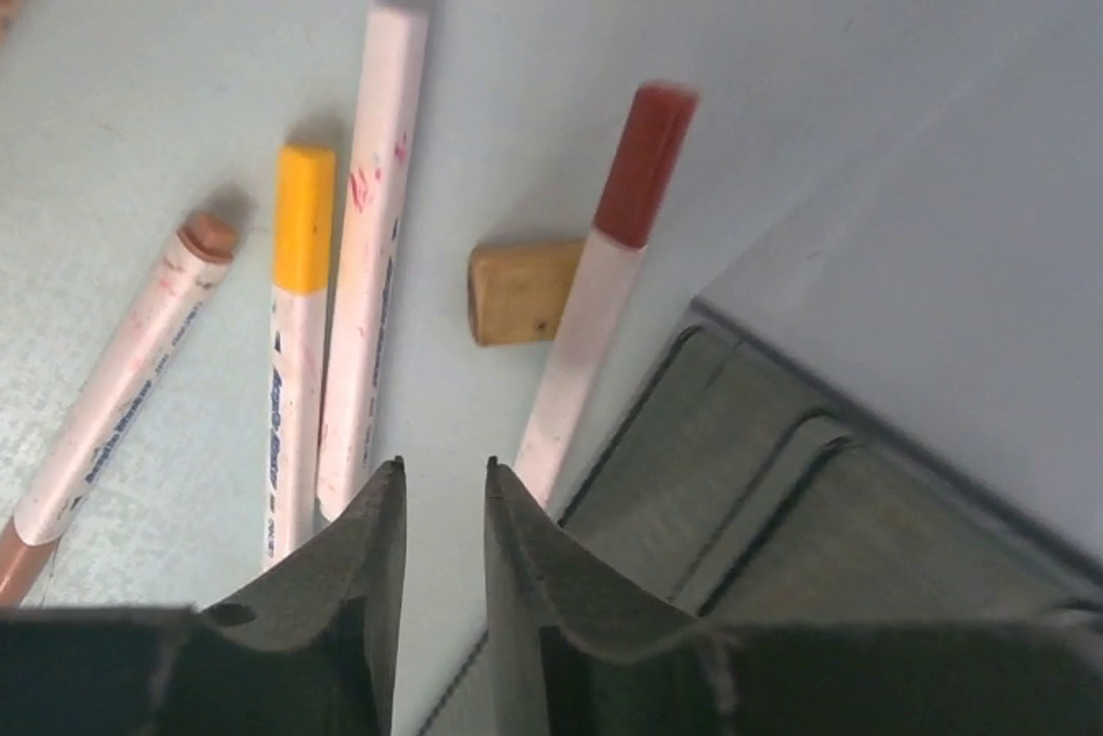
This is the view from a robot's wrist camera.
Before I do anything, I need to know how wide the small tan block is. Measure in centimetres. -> roughly 2.4 centimetres
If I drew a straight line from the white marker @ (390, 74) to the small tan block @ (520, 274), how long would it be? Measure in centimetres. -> Straight line: 5.1 centimetres.
